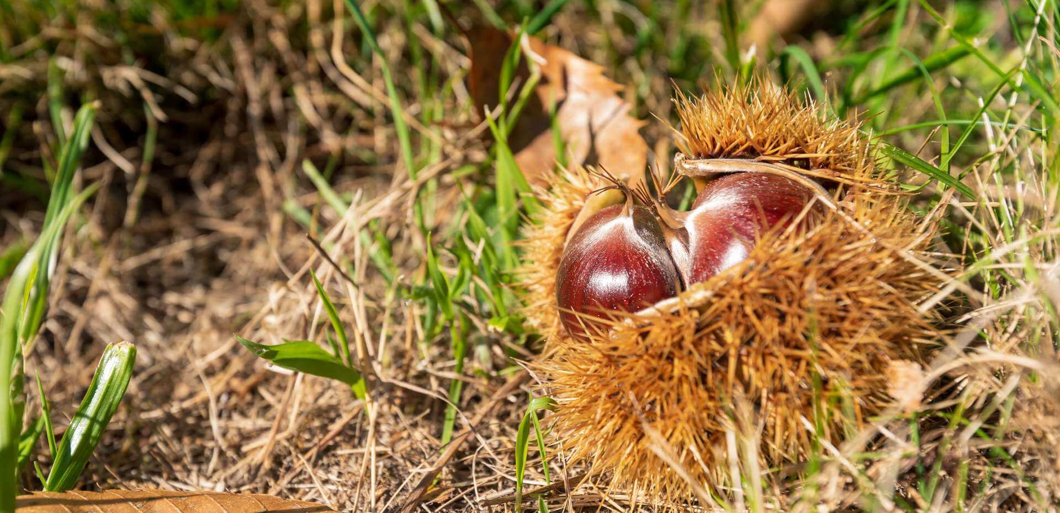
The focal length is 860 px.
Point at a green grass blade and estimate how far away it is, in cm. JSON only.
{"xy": [51, 215], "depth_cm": 20.9}
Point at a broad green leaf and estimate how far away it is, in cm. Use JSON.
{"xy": [93, 416], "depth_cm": 17.3}
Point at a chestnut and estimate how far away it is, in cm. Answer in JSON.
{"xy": [729, 220], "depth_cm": 15.5}
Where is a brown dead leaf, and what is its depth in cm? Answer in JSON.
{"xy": [573, 102], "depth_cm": 23.6}
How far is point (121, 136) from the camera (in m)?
0.281
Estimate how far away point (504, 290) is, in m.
0.213
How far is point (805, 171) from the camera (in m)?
0.163
